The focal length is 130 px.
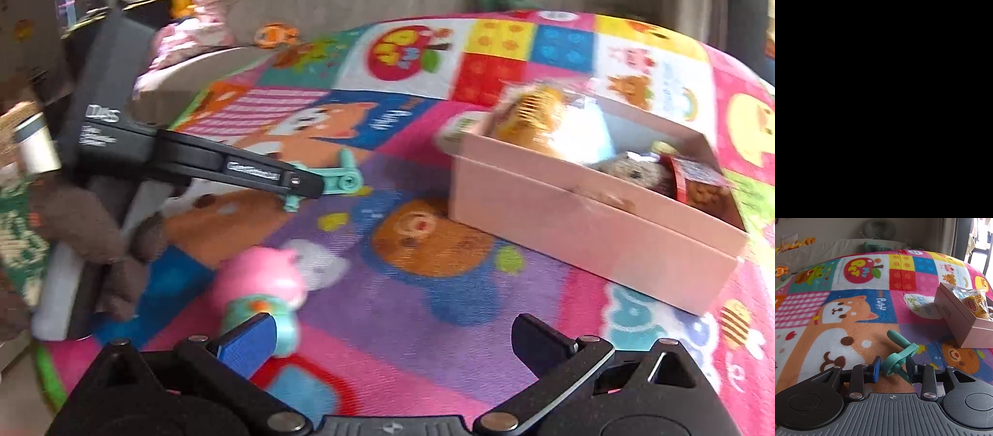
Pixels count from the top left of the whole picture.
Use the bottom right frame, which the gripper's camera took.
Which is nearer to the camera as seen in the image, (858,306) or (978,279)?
(858,306)

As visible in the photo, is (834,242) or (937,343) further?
(834,242)

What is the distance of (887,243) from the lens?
3.015ft

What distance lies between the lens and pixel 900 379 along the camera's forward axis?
0.15 meters

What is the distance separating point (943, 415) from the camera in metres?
0.04

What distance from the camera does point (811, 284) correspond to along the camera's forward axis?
0.38 m

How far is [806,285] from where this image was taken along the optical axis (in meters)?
0.38

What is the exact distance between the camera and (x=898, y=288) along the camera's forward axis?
41.0cm

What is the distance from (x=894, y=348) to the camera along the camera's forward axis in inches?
7.59

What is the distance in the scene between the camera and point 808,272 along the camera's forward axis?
1.316 ft

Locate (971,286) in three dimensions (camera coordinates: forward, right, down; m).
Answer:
(0.455, 0.403, -0.190)

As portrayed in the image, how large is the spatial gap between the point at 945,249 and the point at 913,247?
330 mm

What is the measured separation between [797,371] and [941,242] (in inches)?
41.05

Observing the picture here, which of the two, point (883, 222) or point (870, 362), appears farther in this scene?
point (883, 222)

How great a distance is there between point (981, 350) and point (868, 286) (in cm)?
37.3

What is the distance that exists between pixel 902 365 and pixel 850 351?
0.08 m

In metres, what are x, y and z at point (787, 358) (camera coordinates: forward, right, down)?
(0.160, -0.165, 0.053)
